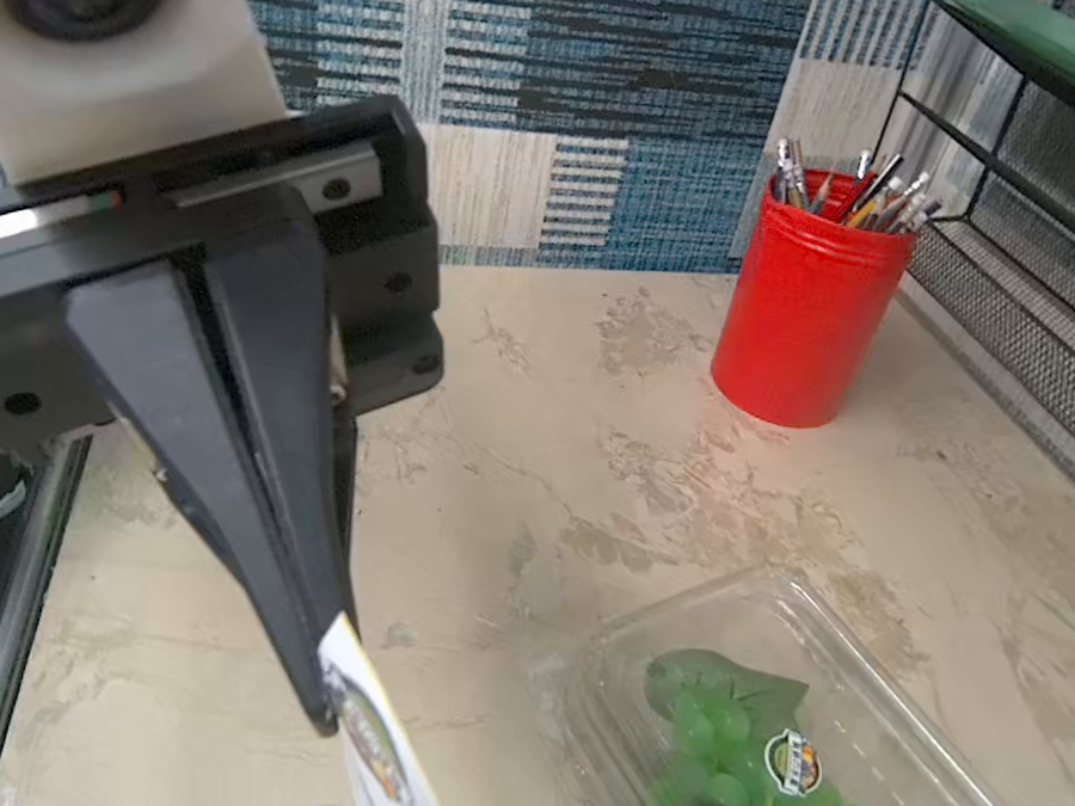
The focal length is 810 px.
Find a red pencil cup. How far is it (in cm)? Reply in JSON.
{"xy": [814, 290], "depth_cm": 56.6}
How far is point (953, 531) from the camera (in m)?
0.56
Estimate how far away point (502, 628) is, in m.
0.45
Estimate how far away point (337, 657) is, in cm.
13.6
